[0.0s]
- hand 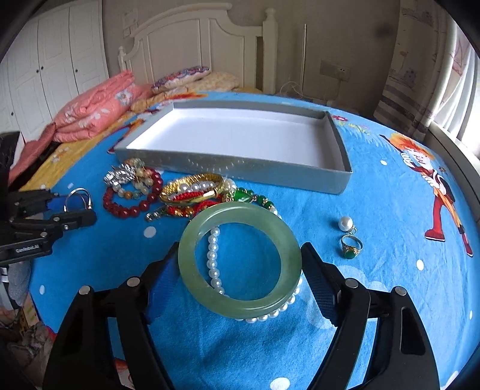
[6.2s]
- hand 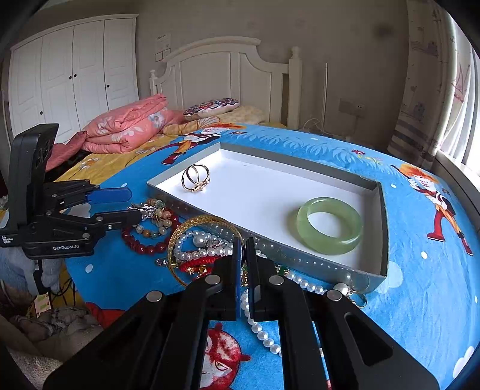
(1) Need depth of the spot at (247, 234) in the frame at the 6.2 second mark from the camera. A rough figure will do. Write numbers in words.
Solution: sixteen centimetres
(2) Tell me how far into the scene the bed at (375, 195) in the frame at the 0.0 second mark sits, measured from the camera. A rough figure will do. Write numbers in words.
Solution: eighteen centimetres
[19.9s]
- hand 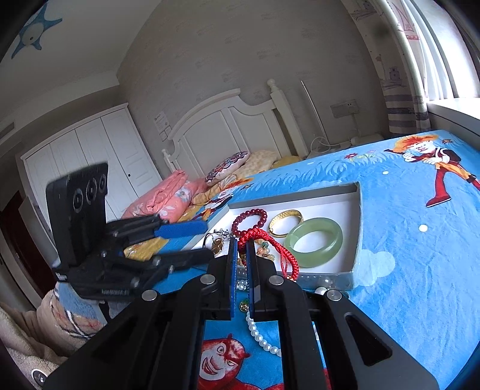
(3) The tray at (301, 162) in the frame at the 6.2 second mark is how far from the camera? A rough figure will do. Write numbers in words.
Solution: twenty-eight centimetres
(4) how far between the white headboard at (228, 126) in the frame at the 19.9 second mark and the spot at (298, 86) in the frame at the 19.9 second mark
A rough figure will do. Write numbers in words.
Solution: sixty-four centimetres
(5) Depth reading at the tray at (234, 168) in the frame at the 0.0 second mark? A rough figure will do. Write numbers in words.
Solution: eighteen centimetres
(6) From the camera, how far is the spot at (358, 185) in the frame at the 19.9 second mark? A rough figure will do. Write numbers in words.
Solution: twenty-four centimetres
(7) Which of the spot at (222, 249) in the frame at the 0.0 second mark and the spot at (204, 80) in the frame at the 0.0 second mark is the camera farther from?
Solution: the spot at (204, 80) in the frame at the 0.0 second mark
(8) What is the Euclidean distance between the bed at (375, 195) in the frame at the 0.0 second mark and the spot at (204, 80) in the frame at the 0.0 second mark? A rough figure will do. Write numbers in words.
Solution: one hundred three centimetres
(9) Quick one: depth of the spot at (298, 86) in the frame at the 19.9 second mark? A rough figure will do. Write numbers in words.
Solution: one hundred one centimetres
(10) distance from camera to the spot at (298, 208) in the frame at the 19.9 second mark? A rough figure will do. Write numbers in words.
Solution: thirty-three centimetres
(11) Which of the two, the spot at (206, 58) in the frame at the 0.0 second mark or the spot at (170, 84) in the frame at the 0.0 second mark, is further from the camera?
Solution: the spot at (206, 58) in the frame at the 0.0 second mark
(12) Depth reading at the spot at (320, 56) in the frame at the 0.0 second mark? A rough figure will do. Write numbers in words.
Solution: seventy-five centimetres
